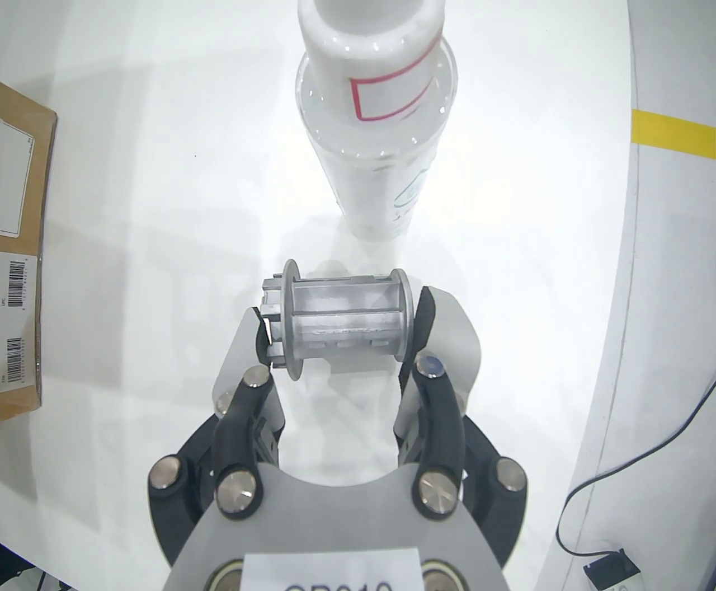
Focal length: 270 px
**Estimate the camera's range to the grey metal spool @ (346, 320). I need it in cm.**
10.5 centimetres

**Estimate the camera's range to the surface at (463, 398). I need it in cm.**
8.0 centimetres

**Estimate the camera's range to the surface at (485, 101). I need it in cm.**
14.9 centimetres

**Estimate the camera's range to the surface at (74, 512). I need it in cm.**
19.5 centimetres

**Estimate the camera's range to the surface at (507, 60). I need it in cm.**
14.6 centimetres

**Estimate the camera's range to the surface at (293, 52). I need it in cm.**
16.2 centimetres

